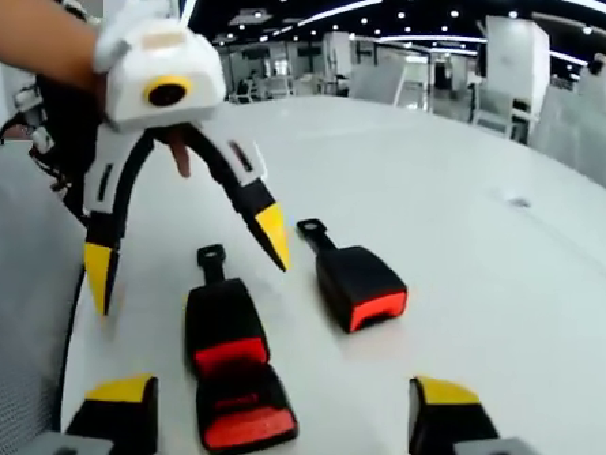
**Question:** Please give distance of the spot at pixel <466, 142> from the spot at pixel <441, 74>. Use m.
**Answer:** 5.934 metres

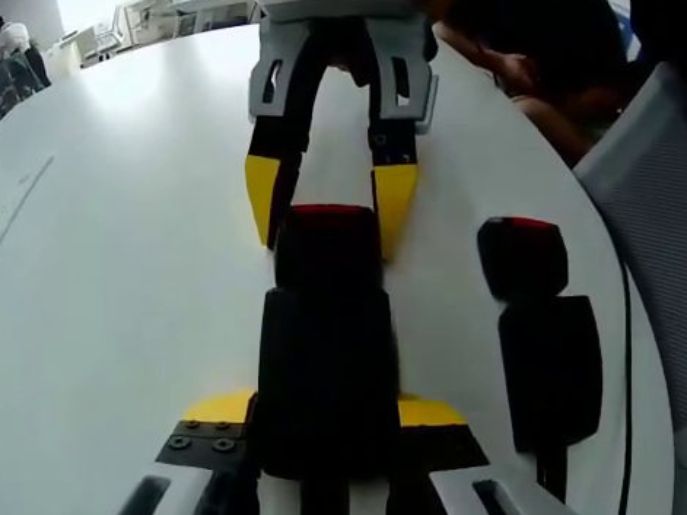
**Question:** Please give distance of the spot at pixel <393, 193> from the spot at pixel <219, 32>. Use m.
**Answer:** 0.596 metres

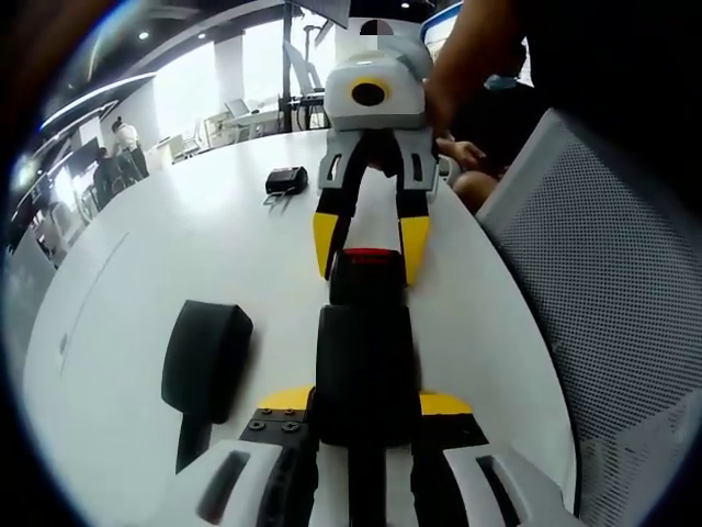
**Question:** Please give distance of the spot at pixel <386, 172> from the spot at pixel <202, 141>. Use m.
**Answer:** 4.975 metres

